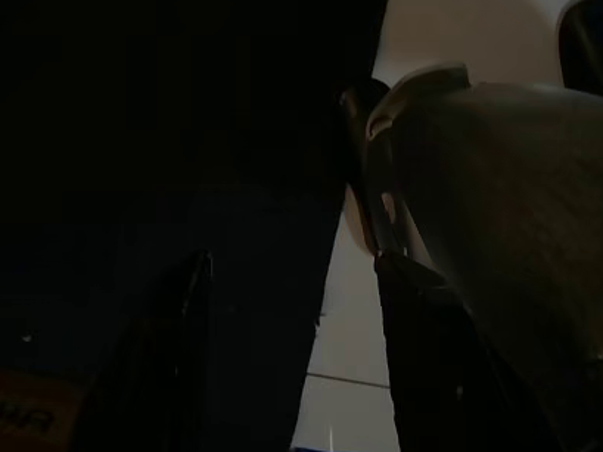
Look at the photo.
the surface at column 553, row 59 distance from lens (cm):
57.3
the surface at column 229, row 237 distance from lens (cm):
58.8
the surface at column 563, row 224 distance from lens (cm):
11.3
